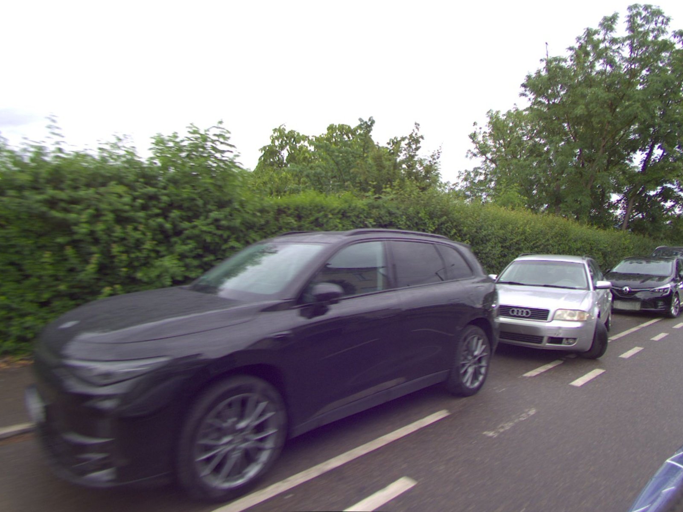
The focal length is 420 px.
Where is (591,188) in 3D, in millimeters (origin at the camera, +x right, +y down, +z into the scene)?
(13204, -3437, 22394)

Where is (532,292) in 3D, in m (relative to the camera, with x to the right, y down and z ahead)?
(2.81, 0.51, 6.25)

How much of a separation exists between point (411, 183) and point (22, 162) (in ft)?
28.4

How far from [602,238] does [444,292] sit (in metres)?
17.9

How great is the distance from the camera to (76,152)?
5.32 m

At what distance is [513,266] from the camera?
25.3 feet

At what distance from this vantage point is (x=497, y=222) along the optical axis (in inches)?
488

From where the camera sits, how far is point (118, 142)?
227 inches

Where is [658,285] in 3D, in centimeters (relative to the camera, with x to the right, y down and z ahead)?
(755, 68, 1012)

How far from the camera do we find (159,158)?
6020mm

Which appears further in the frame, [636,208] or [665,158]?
[636,208]

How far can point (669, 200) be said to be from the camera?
27.4 m

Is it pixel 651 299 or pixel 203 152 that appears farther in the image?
pixel 651 299

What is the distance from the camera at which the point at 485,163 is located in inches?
1575

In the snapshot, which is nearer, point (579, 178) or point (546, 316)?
point (546, 316)

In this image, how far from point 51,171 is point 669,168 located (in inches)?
1068

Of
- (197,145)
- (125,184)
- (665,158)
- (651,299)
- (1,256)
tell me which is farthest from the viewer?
(665,158)

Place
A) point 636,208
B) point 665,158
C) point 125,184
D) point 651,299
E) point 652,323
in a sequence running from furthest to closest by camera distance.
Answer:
1. point 636,208
2. point 665,158
3. point 651,299
4. point 652,323
5. point 125,184

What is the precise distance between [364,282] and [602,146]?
24.1 meters

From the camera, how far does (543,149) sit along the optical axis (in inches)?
1021

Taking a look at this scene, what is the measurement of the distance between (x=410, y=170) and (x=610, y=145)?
20.5m

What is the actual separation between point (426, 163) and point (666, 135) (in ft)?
56.2

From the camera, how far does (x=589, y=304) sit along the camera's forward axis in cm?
581
